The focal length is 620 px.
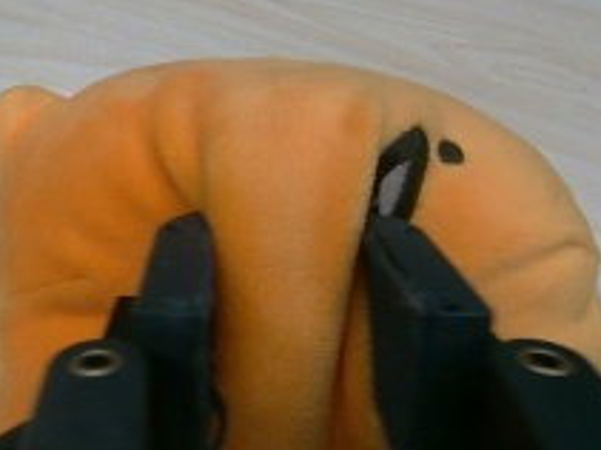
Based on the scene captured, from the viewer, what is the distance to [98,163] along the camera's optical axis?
0.11m

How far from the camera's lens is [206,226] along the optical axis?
0.10 metres

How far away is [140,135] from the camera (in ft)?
0.35

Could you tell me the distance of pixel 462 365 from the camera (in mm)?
76

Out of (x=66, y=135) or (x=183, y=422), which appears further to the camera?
(x=66, y=135)

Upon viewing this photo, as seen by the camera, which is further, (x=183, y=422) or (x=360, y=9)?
(x=360, y=9)

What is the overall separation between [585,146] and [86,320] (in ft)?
0.67

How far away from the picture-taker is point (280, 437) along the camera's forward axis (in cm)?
9.2

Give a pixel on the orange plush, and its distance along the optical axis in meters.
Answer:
(272, 197), 0.094 meters

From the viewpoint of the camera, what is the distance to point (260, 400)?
0.299 ft

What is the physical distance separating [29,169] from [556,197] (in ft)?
0.33

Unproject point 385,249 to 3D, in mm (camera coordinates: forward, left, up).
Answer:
(91, -12, -3)

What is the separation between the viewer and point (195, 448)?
0.246ft

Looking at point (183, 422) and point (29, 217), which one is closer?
point (183, 422)

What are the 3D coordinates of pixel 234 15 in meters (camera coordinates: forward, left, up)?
(0.267, 0.029, 0.091)

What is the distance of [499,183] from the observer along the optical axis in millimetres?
114

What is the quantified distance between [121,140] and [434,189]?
0.06 m

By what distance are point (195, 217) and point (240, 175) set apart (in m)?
0.01
